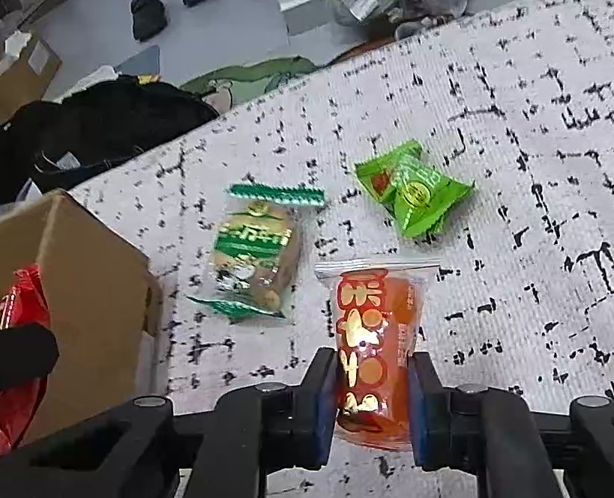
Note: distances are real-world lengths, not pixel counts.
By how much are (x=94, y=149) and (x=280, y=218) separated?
33.40 inches

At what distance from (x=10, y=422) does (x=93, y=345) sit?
0.330 ft

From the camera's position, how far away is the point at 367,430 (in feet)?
0.427

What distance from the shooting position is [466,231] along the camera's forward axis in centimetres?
27.3

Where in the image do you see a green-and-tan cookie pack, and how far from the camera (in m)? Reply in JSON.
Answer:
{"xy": [254, 252], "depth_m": 0.303}

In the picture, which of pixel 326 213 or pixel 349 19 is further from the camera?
pixel 349 19

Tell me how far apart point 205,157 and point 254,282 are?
0.443 feet

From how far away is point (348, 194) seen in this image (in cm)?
31.8

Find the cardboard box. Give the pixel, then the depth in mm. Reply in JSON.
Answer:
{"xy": [88, 288], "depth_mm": 274}

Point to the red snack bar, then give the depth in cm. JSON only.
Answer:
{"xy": [18, 415], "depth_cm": 16.9}

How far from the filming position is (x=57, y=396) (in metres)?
0.236

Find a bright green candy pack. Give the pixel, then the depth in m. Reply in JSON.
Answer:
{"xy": [410, 196], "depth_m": 0.267}

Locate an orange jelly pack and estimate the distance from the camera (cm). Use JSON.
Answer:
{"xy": [377, 332], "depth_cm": 14.3}

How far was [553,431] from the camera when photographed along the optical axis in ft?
0.273

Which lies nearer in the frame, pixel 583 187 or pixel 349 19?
pixel 583 187

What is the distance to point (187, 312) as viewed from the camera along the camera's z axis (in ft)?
1.078

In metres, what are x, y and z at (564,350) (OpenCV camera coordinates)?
(0.109, 0.044, 0.218)

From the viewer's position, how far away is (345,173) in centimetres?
33.2

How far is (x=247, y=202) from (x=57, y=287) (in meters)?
0.135

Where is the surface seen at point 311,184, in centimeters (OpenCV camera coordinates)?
(0.2, -3.8, 33.3)

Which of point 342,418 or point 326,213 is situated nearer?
point 342,418

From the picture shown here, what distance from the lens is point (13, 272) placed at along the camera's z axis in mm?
345
